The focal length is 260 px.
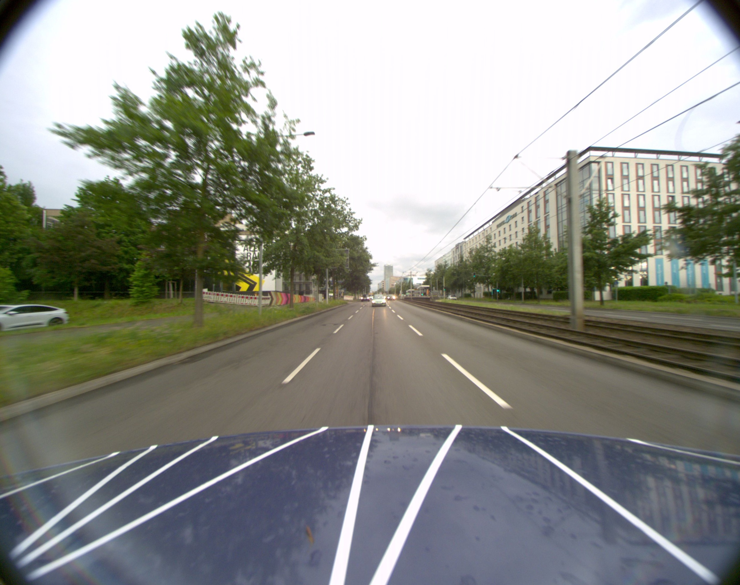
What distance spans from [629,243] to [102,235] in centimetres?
5055

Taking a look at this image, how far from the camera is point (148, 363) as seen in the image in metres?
5.95

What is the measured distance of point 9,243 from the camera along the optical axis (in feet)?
82.5

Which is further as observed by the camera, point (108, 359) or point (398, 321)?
point (398, 321)

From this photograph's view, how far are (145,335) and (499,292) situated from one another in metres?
72.4

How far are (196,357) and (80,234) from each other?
22.8 meters

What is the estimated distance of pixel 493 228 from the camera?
78.5m

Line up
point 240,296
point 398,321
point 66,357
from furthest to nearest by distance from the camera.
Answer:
point 240,296
point 398,321
point 66,357

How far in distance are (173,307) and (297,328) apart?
43.2 ft

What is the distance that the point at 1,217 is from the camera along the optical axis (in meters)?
22.8

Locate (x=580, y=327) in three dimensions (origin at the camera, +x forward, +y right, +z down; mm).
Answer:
(10403, 8356, 1279)

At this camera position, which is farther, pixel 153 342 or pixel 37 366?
pixel 153 342

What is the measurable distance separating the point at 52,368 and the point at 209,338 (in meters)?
3.63

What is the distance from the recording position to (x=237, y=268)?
947 cm

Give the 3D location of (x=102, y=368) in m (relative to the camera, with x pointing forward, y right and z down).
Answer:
(5.25, -5.43, 1.48)

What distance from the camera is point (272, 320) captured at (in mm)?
13742

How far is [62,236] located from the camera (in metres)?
19.3

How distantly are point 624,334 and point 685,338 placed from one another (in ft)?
5.29

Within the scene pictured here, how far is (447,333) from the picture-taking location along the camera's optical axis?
10.3m

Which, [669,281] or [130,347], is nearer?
[130,347]

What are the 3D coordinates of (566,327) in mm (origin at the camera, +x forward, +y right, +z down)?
(12092, 9097, 1508)

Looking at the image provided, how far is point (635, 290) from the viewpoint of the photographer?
39.3m

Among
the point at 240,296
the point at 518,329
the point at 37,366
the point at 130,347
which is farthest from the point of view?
the point at 240,296
